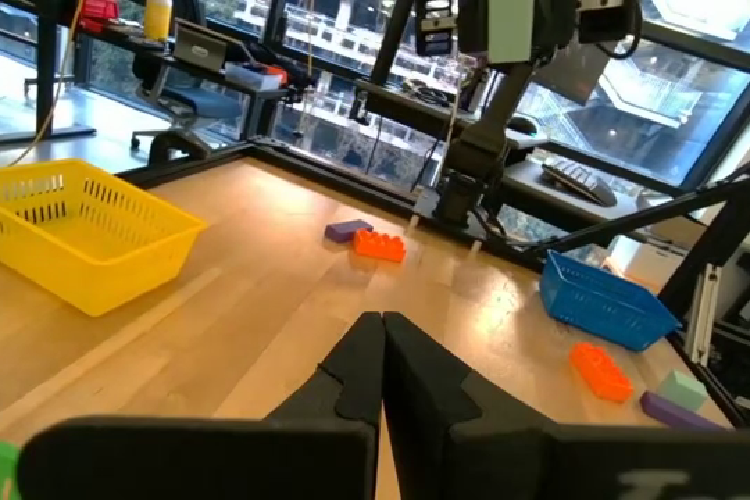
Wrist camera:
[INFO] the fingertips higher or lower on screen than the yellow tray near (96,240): lower
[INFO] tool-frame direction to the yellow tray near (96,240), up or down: down
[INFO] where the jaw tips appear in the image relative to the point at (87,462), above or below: above
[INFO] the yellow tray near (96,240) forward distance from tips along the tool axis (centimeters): 29.3
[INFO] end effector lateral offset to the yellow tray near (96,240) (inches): 9.3 left
